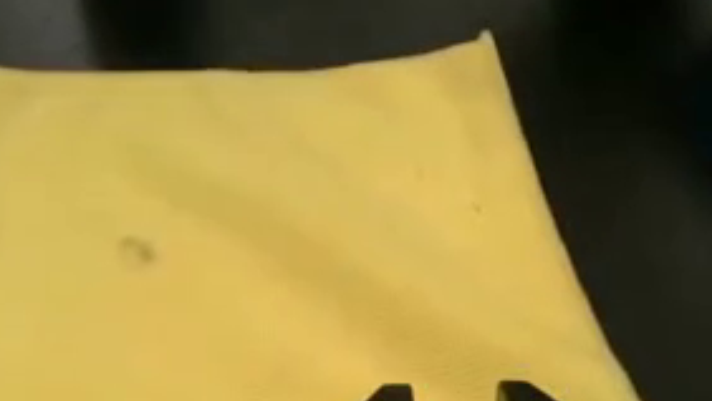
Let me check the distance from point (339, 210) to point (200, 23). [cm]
Roughly 13 centimeters in a straight line.
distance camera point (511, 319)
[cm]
23 centimeters from the camera.
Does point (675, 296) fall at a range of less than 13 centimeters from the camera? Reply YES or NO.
NO
